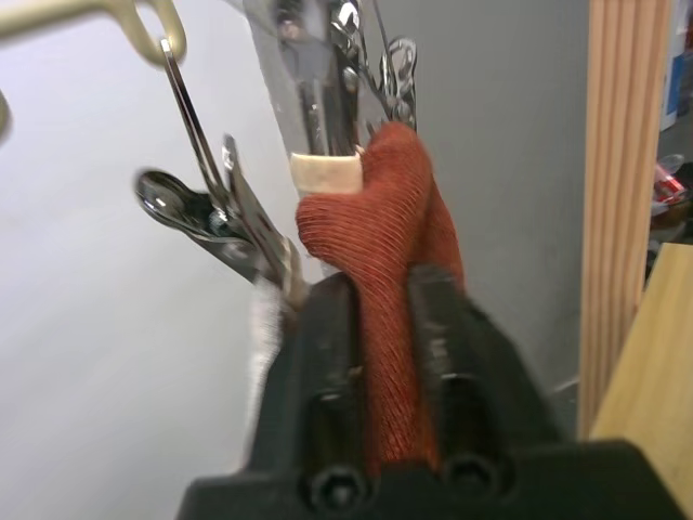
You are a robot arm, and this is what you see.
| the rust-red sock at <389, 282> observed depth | 9 centimetres |
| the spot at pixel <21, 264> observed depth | 56 centimetres |
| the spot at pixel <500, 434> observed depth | 6 centimetres |
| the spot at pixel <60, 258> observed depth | 59 centimetres |
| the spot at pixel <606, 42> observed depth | 27 centimetres |
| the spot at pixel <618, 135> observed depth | 29 centimetres |
